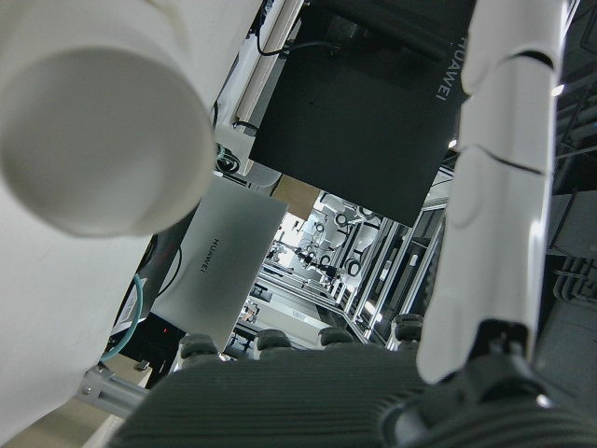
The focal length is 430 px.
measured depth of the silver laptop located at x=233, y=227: 86.6cm
